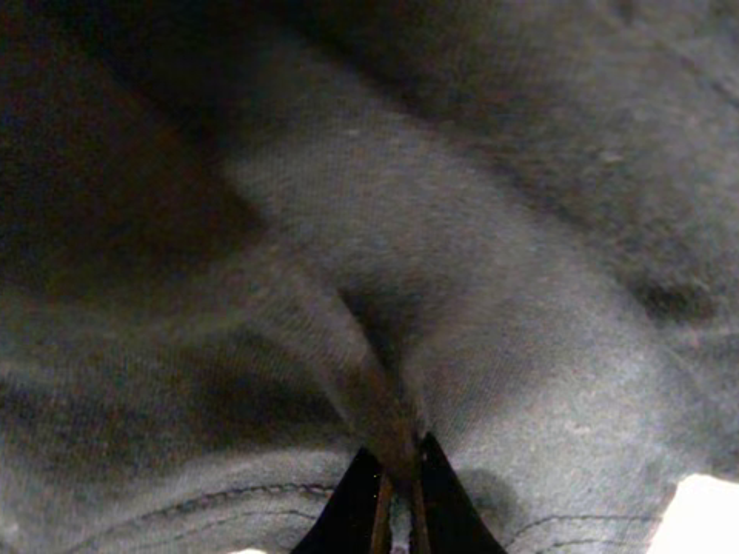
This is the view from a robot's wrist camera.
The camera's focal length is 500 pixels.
Distance of the surface at (571, 427) from the lens?
Answer: It's about 95 millimeters away.
Tell me how far it is between the surface at (707, 360) and the surface at (571, 427).
Answer: My estimate is 28 millimeters.
Determine whether the surface at (522, 330) is positioned at a distance of less than 200 millimeters from the camera. Answer yes or no.
Answer: yes
Along the viewing direction, how far away is the surface at (707, 360)?
Answer: Around 90 millimeters.
Which is farther away in this picture, the surface at (119, 299) or the surface at (302, 496)?
Answer: That would be the surface at (302, 496).
What is the distance between the camera and the surface at (514, 311)?
Answer: I'd say 83 millimeters.
What's the as-the-crow-flies distance from the surface at (119, 299) to the surface at (267, 414)?
Answer: Estimated: 30 millimeters.
